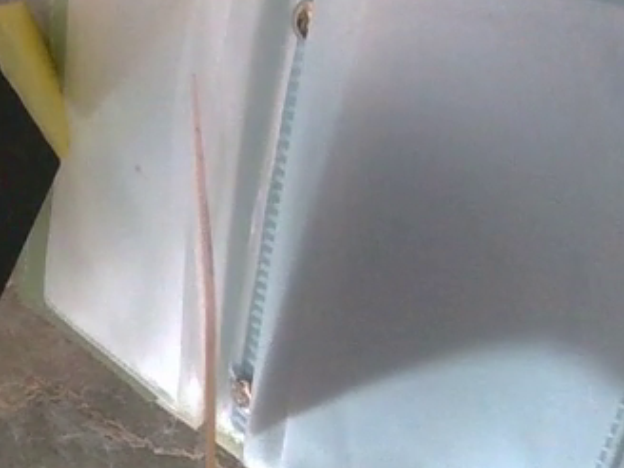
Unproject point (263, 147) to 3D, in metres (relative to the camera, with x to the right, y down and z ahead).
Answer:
(-0.009, -0.016, 0.136)

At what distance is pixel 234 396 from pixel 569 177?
0.080 meters

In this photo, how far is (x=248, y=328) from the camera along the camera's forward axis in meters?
0.145

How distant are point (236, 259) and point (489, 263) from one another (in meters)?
0.052

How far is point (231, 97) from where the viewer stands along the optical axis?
0.139m

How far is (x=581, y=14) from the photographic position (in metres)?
0.097

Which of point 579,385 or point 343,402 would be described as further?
point 343,402

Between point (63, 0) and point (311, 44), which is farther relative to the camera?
point (63, 0)

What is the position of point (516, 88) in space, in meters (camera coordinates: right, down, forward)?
(0.027, -0.019, 0.104)

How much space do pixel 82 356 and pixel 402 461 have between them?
0.101 metres

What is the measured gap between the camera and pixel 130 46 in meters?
0.156

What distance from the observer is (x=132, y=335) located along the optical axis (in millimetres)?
174

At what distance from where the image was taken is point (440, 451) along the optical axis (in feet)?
0.400

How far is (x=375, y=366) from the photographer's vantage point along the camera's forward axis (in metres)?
0.127

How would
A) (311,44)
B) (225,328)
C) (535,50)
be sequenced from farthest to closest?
(225,328), (311,44), (535,50)

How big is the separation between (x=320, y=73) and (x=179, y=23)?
0.122ft

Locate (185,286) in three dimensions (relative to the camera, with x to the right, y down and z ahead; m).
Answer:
(-0.027, 0.011, 0.156)

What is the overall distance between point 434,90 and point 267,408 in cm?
7.0

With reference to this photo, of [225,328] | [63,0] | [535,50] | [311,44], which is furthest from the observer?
[63,0]

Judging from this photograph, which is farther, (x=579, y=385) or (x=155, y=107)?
(x=155, y=107)

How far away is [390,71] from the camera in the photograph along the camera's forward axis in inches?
4.57

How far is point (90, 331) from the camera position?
0.188m
